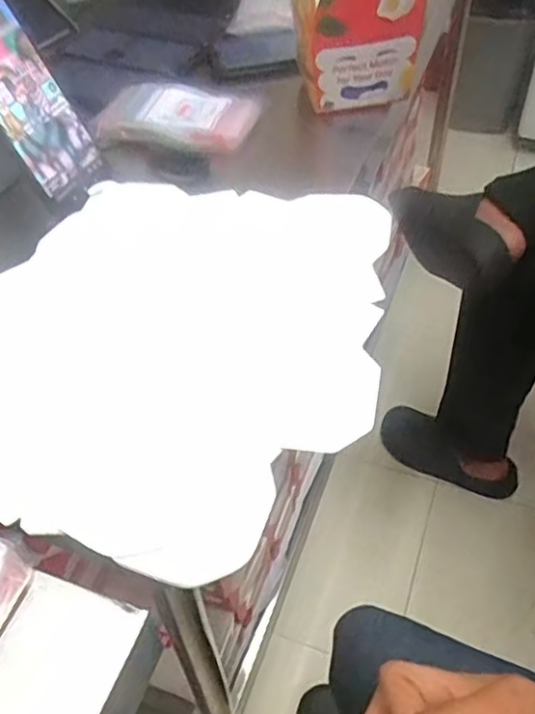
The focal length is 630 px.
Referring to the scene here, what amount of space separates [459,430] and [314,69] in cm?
90.6

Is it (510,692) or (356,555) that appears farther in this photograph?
(356,555)

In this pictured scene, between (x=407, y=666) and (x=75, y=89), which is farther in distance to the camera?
(x=75, y=89)

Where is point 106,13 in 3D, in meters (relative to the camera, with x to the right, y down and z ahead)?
(-0.198, -0.419, 0.797)

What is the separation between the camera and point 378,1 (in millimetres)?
541

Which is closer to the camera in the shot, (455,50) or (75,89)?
(75,89)

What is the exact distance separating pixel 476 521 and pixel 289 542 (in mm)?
516

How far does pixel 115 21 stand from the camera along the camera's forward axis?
30.86 inches

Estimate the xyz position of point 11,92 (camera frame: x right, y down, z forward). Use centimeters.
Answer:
(-19.4, -19.9, 48.5)

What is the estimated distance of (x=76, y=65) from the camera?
2.328 ft

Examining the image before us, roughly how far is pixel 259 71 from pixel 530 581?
109.0 centimetres

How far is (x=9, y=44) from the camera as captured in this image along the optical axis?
0.487 m

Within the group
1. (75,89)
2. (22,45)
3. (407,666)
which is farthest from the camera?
(75,89)

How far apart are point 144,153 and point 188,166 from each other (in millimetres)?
51

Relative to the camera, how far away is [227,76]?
0.678m

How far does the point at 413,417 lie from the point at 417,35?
0.887 metres

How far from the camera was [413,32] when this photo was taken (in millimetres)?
567

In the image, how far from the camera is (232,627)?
0.831 metres

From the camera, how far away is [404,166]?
1.312 m

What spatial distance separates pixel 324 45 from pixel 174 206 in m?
0.196

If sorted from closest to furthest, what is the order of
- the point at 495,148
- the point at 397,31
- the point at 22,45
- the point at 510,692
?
the point at 510,692
the point at 22,45
the point at 397,31
the point at 495,148

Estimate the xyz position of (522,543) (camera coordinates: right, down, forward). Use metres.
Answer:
(0.513, 0.377, 1.279)

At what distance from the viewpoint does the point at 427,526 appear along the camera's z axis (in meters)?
1.314
